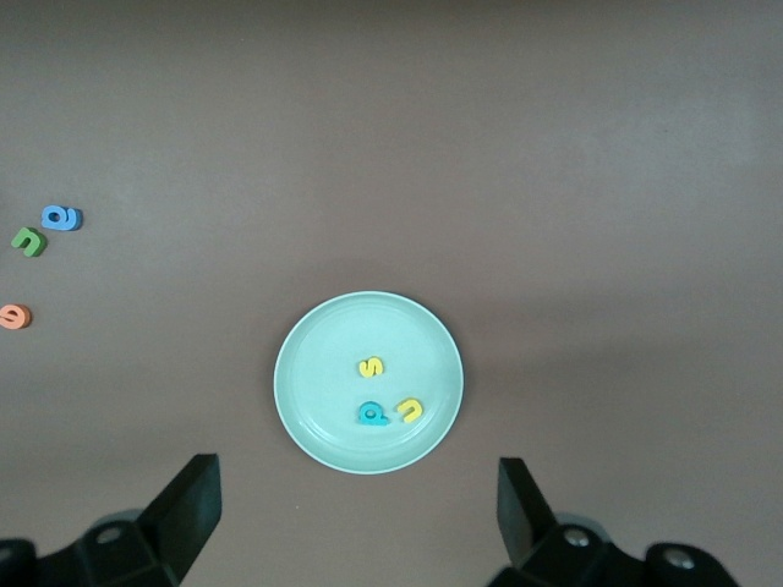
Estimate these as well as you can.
Is the separation between the green plate at x=324, y=391 and the tool tip below 0.57 m?
A. No
B. Yes
B
